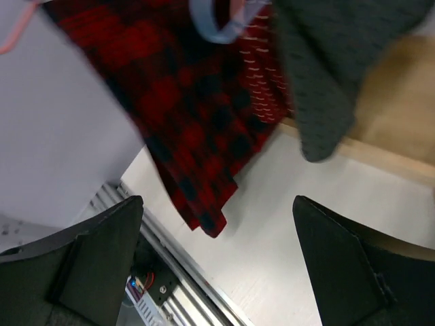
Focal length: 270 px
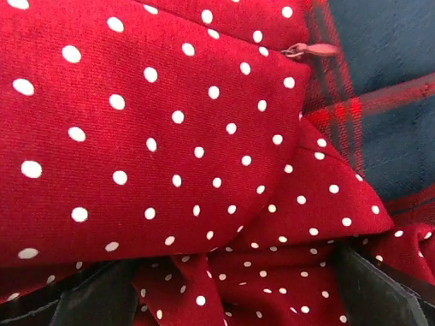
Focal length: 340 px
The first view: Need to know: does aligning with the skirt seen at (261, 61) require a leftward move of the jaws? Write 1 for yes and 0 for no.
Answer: 0
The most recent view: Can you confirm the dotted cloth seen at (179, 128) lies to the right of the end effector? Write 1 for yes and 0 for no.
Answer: 0
